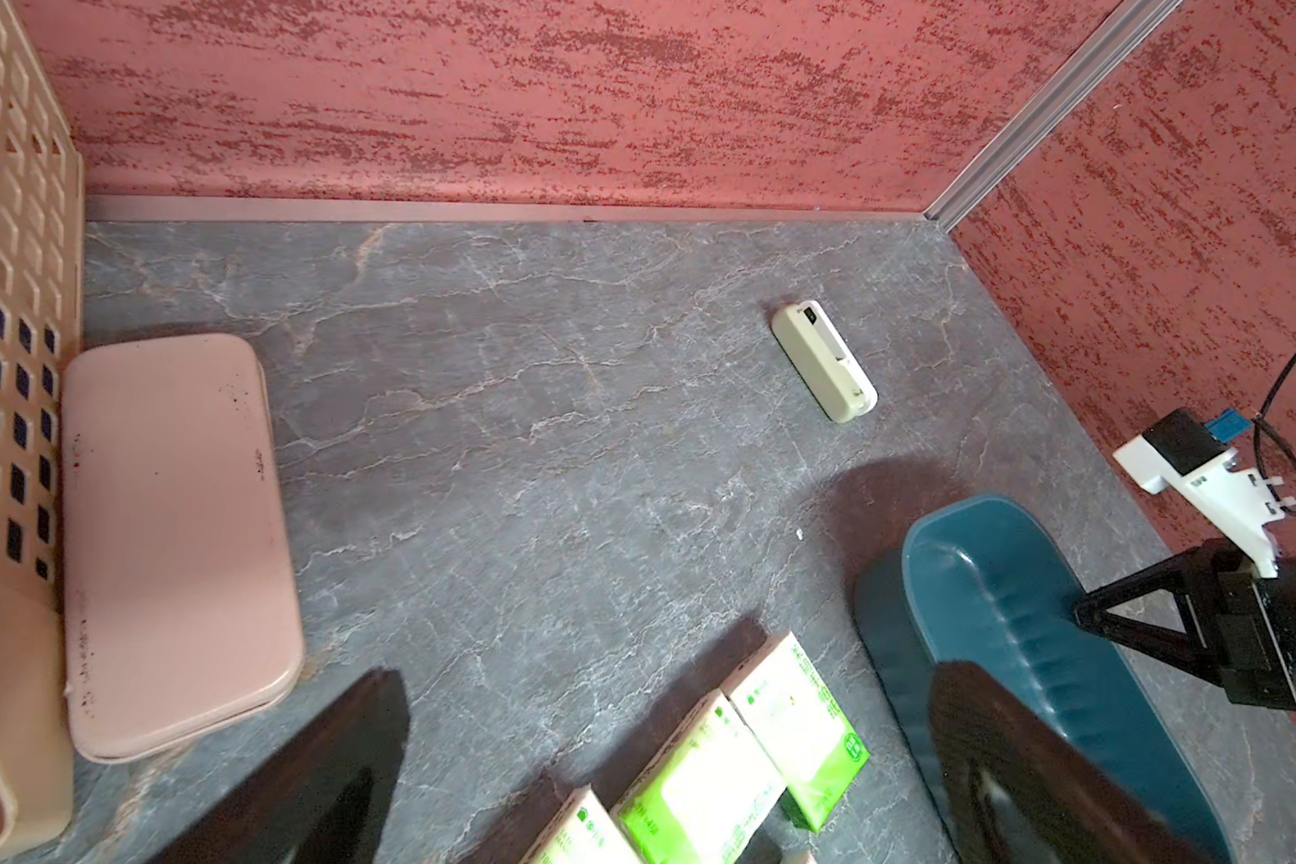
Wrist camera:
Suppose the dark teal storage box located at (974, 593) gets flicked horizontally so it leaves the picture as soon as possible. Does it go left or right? right
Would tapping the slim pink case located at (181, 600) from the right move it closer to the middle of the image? no
